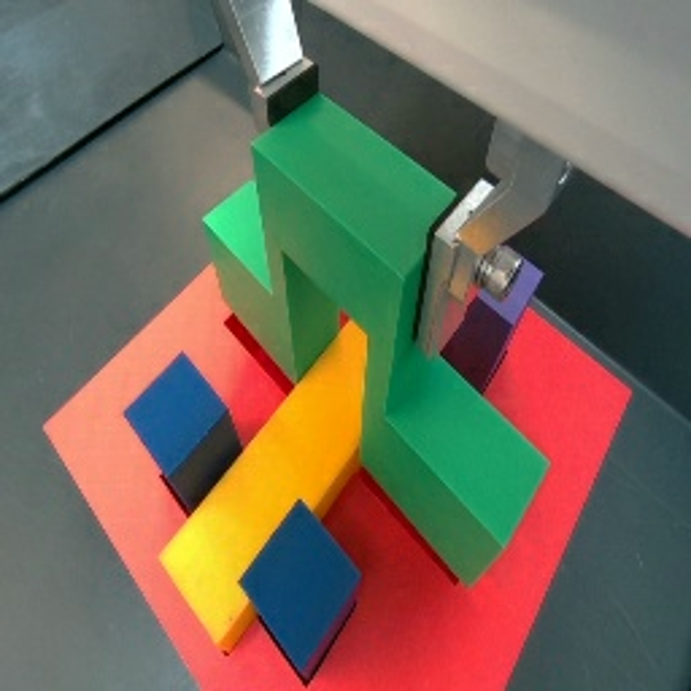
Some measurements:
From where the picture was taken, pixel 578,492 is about 0.212 metres away.
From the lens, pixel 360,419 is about 0.197 metres away.
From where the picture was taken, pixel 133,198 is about 0.364 metres away.
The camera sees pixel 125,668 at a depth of 0.224 metres.
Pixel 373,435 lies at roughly 0.170 metres from the camera.
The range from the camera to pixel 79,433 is 0.220 metres.
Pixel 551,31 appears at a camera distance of 0.061 metres.
